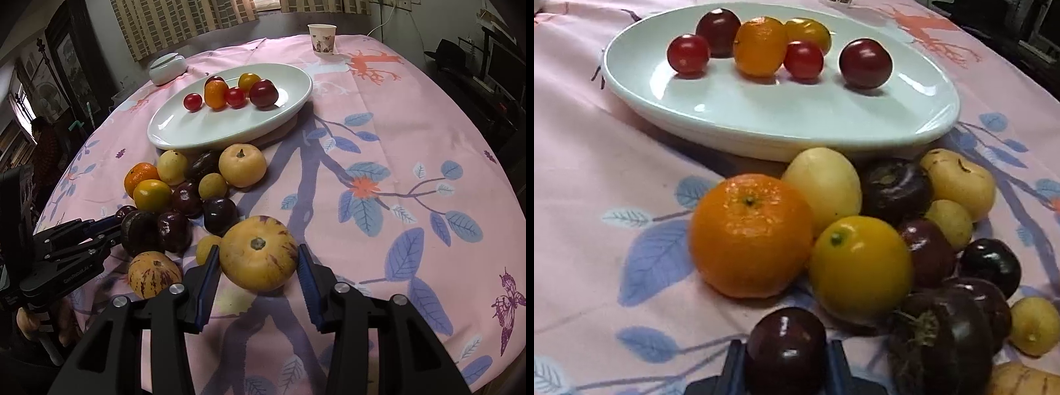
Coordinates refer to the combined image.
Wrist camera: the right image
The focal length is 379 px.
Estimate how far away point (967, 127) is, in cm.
27.4
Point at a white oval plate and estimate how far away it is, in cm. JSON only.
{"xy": [723, 110], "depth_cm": 22.2}
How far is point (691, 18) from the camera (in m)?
0.284
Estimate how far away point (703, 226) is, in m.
0.127
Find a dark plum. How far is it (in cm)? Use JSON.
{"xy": [786, 359], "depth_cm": 10.7}
